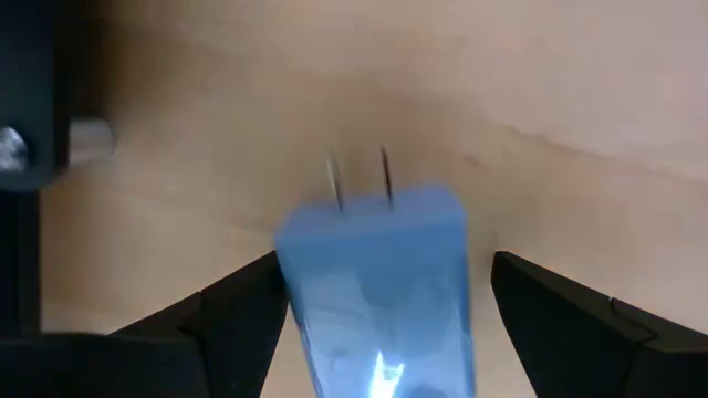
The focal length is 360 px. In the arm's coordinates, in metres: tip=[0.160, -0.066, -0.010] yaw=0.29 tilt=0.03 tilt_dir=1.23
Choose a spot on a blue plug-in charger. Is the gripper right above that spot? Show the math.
Blue plug-in charger: pixel (376, 289)
Going straight down, the gripper lands at: (390, 264)
Gap right in the image ~ -0.007 m
Gap up in the image ~ 0.006 m (measured in the arm's xy plane; from this camera angle, the point appears below the landing spot)
Image right, in the arm's axes = (cos(yaw), sin(yaw)) = (cos(0.29), sin(0.29)) = (0.958, 0.286)
Image up, in the arm's axes = (-sin(yaw), cos(yaw)) = (-0.286, 0.958)
Move = gap right * image right + gap up * image up = -0.007 * (0.958, 0.286) + 0.006 * (-0.286, 0.958) = (-0.008, 0.004) m
Target = tip + move = (0.160, -0.066) + (-0.008, 0.004) = (0.152, -0.062) m
Distance to move = sqrt((-0.008)**2 + 0.004**2) = 0.009 m
Lined up (within 0.02 m)? 0.009 < 0.02, so yes
